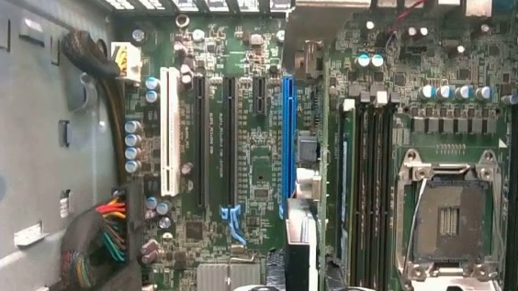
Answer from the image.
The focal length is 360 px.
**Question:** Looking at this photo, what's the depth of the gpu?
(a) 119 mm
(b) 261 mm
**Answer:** a

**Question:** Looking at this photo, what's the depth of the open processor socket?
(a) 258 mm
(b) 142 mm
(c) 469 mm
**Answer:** a

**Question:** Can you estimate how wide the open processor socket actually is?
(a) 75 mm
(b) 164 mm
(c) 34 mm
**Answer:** a

